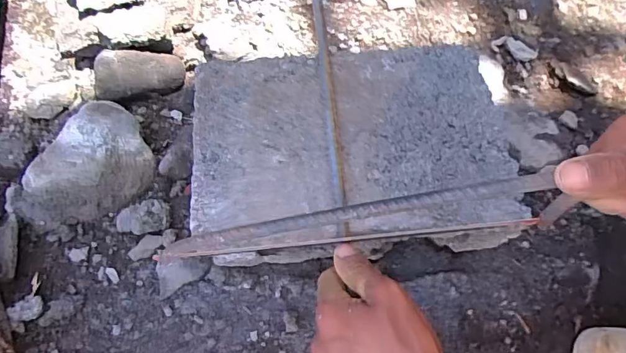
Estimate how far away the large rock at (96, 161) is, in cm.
51.7
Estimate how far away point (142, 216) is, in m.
0.500
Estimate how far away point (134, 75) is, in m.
0.565
